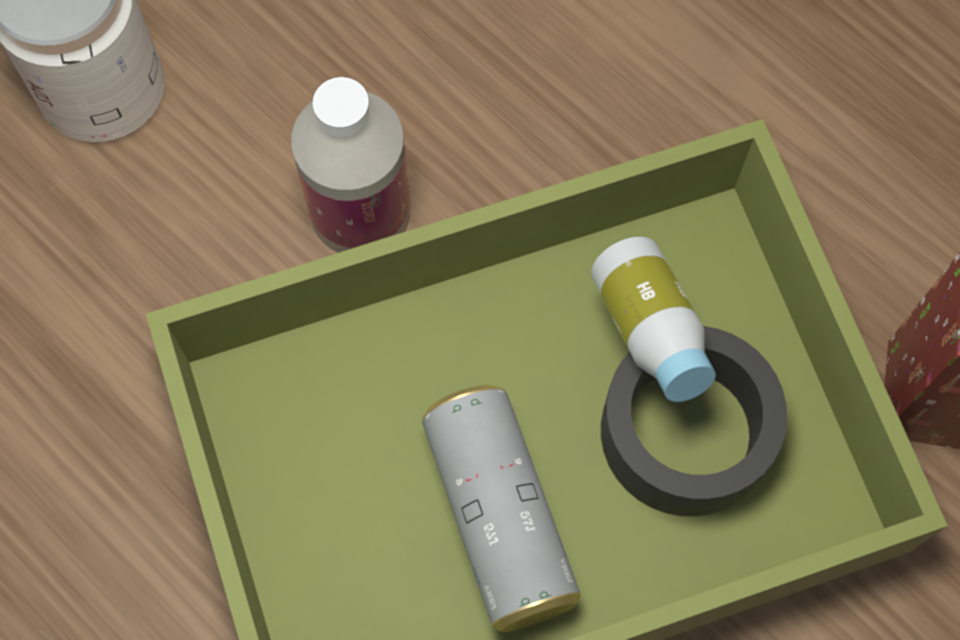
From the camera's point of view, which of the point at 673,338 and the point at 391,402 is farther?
the point at 391,402

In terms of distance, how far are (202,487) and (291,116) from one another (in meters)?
0.277

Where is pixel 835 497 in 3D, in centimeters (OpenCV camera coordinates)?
(21.1, 10.6, 89.1)

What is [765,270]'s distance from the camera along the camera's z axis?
0.940 meters

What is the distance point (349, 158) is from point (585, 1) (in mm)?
255

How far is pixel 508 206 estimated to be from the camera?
2.874 feet

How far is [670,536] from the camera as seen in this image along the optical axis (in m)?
0.883

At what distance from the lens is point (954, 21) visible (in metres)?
1.003

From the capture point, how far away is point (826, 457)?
900 millimetres

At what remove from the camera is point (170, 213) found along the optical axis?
0.956 metres

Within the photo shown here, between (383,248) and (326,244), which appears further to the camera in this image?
(326,244)

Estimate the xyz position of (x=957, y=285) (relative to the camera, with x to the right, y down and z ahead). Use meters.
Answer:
(0.249, -0.018, 0.782)

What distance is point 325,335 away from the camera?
92.5 centimetres

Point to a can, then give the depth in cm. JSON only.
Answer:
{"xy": [500, 508], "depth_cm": 83.5}

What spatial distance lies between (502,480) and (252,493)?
15.7cm

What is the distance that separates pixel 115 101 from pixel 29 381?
7.10 inches

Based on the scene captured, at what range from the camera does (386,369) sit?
3.011 ft
